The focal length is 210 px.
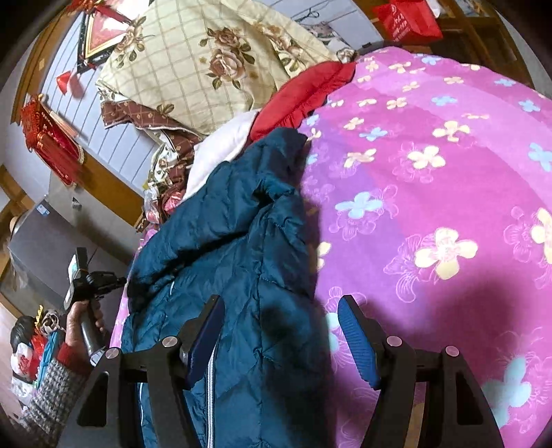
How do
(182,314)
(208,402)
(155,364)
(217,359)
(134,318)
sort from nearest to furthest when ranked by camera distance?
1. (155,364)
2. (208,402)
3. (217,359)
4. (182,314)
5. (134,318)

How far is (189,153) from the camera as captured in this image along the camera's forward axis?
915mm

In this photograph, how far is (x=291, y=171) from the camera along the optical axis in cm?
27.5

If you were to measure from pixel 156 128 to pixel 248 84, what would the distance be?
0.477m

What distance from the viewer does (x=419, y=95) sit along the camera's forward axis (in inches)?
8.38

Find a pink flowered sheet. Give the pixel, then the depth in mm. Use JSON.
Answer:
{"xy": [431, 179], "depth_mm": 147}

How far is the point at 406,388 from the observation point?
0.154 ft

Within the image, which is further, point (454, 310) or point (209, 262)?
point (209, 262)

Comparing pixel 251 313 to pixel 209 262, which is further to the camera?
pixel 209 262

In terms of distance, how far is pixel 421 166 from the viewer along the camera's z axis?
0.161 metres

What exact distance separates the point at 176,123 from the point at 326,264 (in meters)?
1.013

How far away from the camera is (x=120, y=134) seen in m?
0.945

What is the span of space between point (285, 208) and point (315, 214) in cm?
4.4

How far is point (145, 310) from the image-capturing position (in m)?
0.391

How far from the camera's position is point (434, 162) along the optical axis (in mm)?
151

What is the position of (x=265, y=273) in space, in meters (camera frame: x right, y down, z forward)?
(-0.009, 0.023, 0.167)

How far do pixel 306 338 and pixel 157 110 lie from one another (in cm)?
110.2

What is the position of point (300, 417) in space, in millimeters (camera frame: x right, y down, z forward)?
(14, 105, 97)
